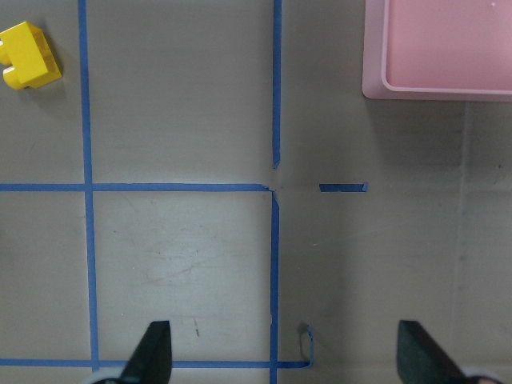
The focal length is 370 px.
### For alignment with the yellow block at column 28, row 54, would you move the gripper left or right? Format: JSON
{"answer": "left"}

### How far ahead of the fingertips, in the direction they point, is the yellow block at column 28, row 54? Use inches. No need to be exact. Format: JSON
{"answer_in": 11}

